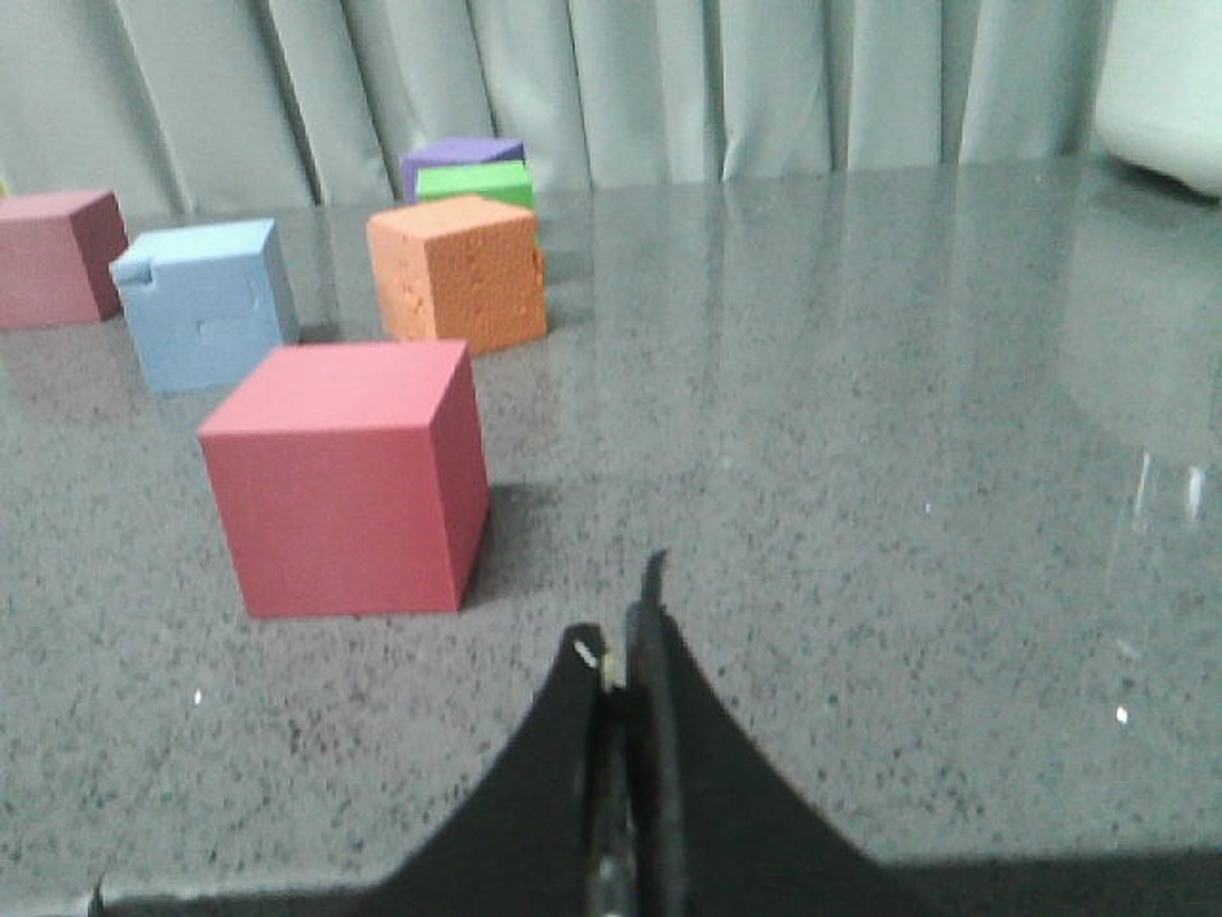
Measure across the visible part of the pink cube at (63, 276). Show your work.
Physical span ≈ 7.7 cm
Opposite edges: (63, 191), (63, 323)
Apparent span = 323 − 191 = 132 px
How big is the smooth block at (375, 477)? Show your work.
Physical span ≈ 8.2 cm
Opposite edges: (212, 484), (485, 473)
Apparent span = √((485 − 212)² + (484 − 473)²) = 273 px
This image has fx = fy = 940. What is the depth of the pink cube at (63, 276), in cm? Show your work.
Distance = focal length × physical span / apparent span = 940 × 7.7 / 132 = 54.8 cm
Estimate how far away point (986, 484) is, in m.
0.315
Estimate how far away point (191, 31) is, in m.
0.699
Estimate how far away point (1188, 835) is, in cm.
19.0
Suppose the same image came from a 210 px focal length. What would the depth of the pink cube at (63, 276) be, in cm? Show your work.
Distance = focal length × physical span / apparent span = 210 × 7.7 / 132 = 12.2 cm
